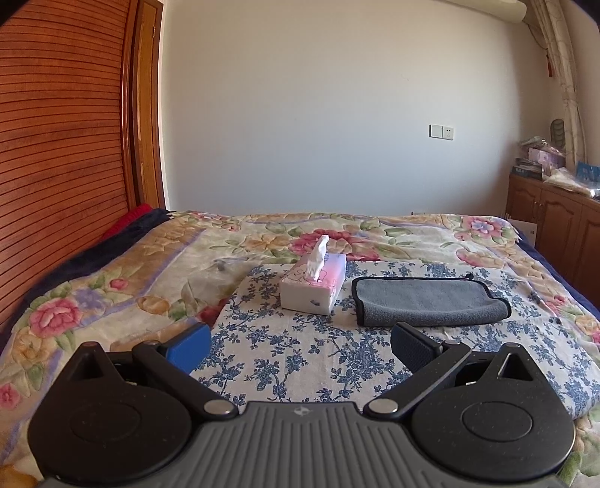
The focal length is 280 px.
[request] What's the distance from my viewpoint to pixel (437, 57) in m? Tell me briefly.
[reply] Close to 1.32 metres.
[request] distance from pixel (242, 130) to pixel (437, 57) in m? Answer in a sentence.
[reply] It's about 1.42 metres.
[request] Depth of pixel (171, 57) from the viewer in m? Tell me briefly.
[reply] About 1.46 metres from the camera.
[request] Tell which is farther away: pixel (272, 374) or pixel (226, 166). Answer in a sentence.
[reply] That would be pixel (226, 166).
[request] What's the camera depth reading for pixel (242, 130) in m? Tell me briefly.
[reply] Depth: 1.67 metres.
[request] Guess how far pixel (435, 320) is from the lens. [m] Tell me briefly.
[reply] Depth: 0.42 metres.
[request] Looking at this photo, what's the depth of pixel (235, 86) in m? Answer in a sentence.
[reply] The depth is 1.55 metres.
